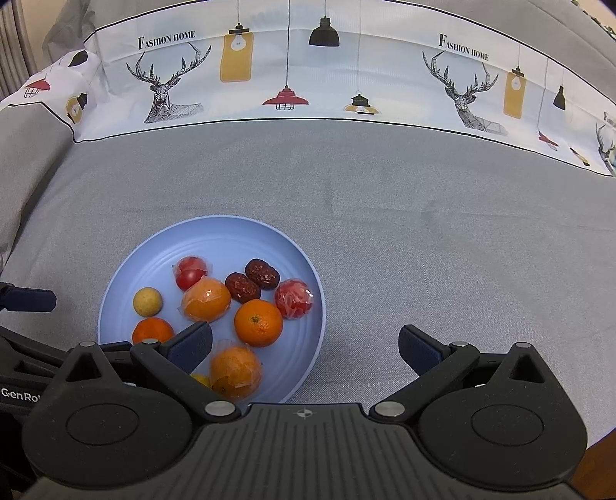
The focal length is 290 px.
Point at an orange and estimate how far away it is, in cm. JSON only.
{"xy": [257, 322], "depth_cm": 20.6}
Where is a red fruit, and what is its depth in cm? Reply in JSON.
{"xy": [293, 299], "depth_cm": 21.7}
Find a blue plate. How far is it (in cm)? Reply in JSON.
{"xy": [227, 242], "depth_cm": 27.5}
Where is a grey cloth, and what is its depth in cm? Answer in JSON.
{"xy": [484, 244], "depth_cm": 28.9}
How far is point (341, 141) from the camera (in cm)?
39.5
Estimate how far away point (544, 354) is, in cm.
20.7
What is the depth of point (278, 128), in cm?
41.6
